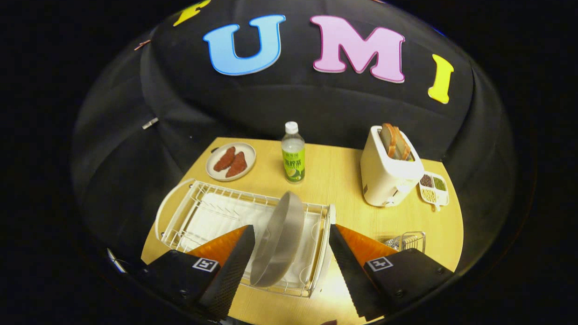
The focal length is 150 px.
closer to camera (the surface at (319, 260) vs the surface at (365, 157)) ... the surface at (319, 260)
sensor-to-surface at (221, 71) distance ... 0.46 metres
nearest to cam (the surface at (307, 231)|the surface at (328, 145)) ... the surface at (307, 231)
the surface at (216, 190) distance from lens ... 0.44 metres
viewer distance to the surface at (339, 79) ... 0.45 metres
